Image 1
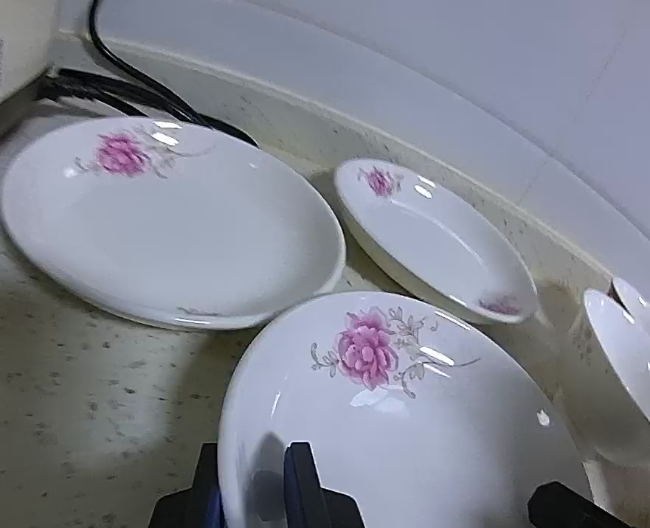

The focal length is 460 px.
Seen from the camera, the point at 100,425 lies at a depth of 11.8 cm.
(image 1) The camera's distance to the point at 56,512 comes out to 9.2 cm.
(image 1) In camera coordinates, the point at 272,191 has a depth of 25.1 cm.
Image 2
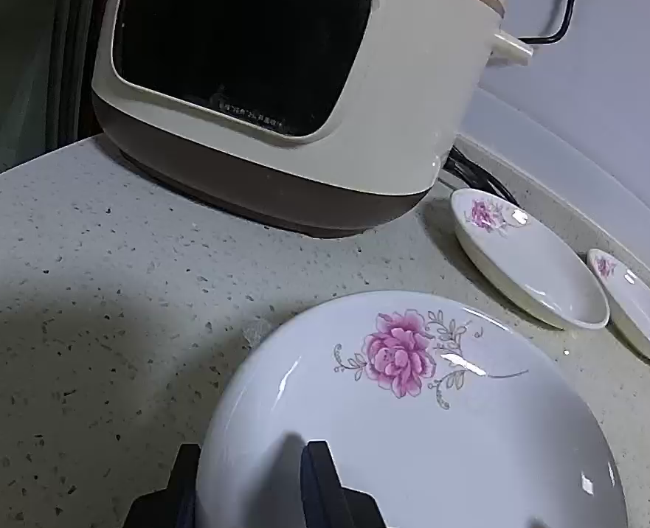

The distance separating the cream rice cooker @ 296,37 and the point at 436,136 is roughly 10.0 cm.
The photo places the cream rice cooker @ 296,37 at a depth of 16.9 cm.
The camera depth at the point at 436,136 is 23.7 cm.
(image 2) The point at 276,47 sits 17.2 cm from the camera.
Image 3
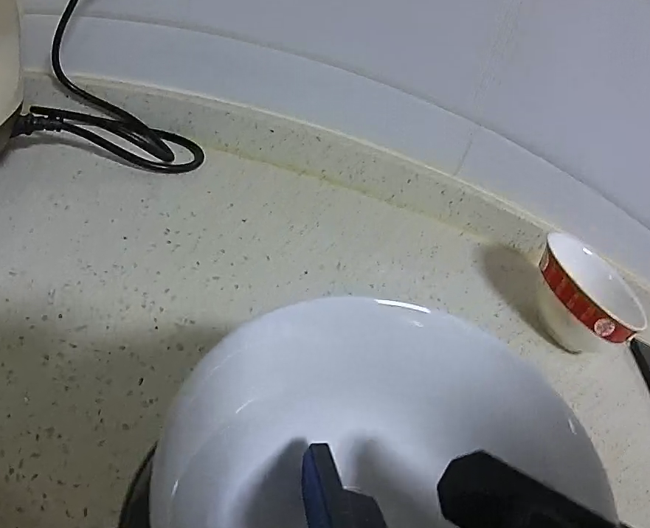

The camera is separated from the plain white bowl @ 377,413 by 14.0 cm.
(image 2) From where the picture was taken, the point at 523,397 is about 16.1 cm away.
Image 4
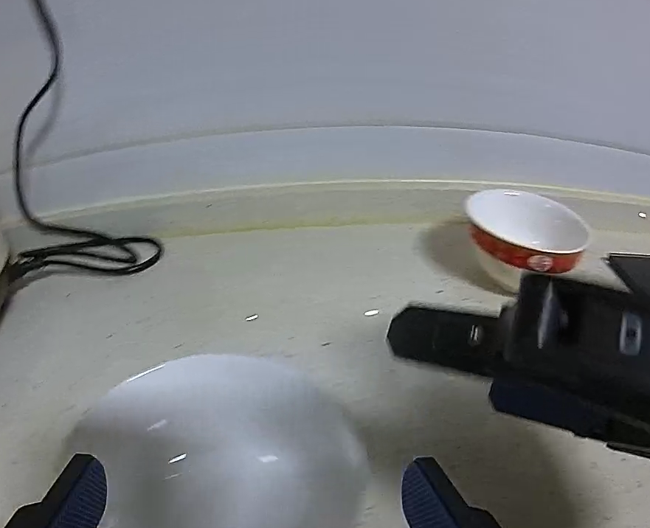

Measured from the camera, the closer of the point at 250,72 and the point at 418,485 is the point at 418,485.
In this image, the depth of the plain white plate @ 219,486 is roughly 20.1 cm.
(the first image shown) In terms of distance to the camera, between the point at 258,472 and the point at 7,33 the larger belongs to the point at 7,33.
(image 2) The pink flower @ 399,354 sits 16.0 cm from the camera.
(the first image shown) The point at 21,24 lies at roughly 15.2 cm from the camera.
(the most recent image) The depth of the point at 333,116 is 40.3 cm.
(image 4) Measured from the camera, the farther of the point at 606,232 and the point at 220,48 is the point at 606,232.
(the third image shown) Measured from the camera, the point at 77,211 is 25.8 cm away.
